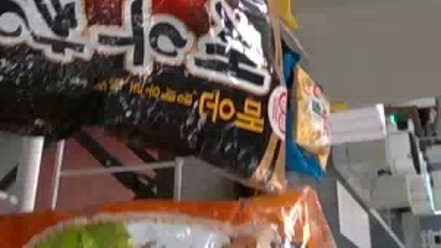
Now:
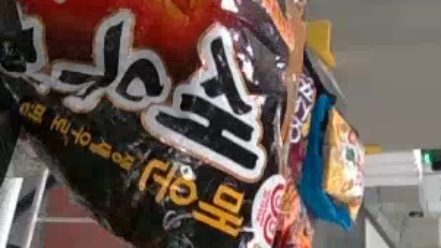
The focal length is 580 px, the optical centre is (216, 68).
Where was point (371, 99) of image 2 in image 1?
[333, 57]
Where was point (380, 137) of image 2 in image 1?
[344, 94]
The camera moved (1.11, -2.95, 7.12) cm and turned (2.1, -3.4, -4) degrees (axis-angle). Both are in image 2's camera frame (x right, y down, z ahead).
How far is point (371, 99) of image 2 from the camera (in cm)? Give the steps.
Same point in image 1: (333, 57)
Lens distortion: small
Without the rotation = (333, 57) rotated by (-2.1, 3.4, 4) degrees = (369, 88)
Disparity in y = 88 - 99 = -11 px
Pixels from centre = 88 - 68 = 20 px
Depth = (focal length × move down - pixels from centre × move ahead) / disparity = (580 × (-2.95) - 20 × 7.12) / (-11) = (-1711 - 142.4) / (-11) = -1853.4 / (-11) = 168.5 cm
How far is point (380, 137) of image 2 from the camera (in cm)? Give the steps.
Same point in image 1: (344, 94)
Lens distortion: small
Without the rotation = (344, 94) rotated by (-2.1, 3.4, 4) degrees = (378, 126)
Disparity in y = 126 - 137 = -11 px
Pixels from centre = 126 - 68 = 58 px
Depth = (focal length × move down - pixels from centre × move ahead) / disparity = (580 × (-2.95) - 58 × 7.12) / (-11) = (-1711 - 412.96) / (-11) = -2123.96 / (-11) = 193.1 cm
